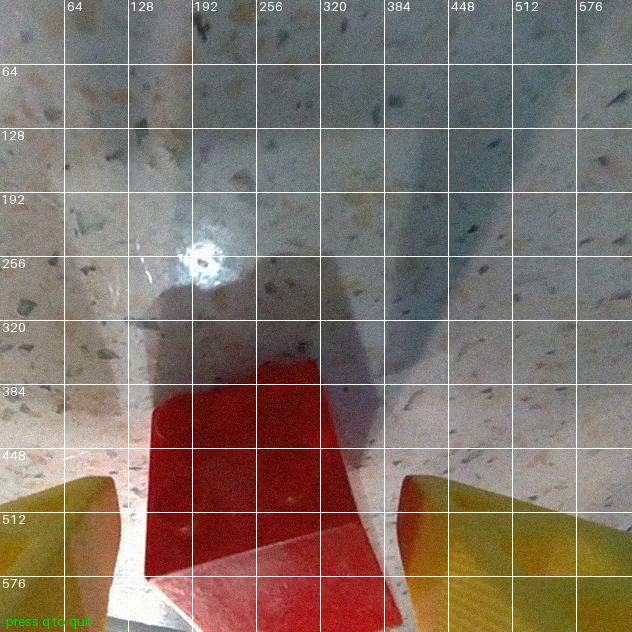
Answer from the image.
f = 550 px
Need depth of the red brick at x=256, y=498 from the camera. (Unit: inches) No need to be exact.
Depth: 3 in.
